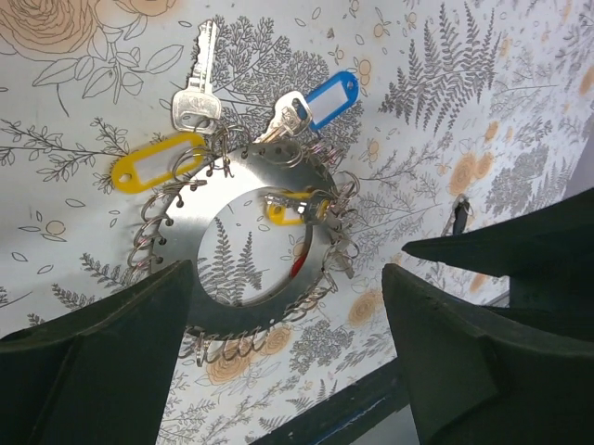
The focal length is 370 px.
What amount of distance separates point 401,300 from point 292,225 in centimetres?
13.9

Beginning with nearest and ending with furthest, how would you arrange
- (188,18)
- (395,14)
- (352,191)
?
1. (188,18)
2. (395,14)
3. (352,191)

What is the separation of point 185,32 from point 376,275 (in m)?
0.26

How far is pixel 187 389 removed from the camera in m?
0.26

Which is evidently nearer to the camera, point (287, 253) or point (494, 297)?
point (287, 253)

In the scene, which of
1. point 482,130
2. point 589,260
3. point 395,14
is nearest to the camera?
point 589,260

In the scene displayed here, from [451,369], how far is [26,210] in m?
0.17

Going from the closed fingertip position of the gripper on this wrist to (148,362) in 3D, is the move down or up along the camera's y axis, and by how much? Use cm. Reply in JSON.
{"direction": "down", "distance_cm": 2.2}

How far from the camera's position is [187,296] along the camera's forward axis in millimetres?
144

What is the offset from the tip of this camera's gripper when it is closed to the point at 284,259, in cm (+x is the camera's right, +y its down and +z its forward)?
(-0.2, 0.6, 11.5)

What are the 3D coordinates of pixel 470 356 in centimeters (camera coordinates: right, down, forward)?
(3.9, 2.8, 7.7)

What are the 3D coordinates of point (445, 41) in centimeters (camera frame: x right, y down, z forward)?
(11.9, -14.2, 27.7)

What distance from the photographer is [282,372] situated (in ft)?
1.04

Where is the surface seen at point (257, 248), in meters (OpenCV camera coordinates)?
(-0.021, 0.015, 0.244)

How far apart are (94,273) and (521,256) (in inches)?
9.47

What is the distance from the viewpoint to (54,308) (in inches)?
7.03

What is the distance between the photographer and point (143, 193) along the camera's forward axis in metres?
0.18

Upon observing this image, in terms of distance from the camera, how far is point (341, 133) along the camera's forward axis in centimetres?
24.9

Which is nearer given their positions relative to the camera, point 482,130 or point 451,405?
point 451,405

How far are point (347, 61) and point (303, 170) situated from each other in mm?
73

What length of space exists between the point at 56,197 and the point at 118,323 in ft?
0.34

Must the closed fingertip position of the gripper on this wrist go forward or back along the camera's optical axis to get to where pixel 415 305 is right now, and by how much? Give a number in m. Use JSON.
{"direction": "back", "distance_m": 0.039}

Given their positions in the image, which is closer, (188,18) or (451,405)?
(451,405)

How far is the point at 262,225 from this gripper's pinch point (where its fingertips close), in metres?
0.09

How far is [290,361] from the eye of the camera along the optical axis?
0.32 metres

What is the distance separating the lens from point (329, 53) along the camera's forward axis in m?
0.22

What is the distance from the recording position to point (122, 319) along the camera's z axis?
3.48 inches
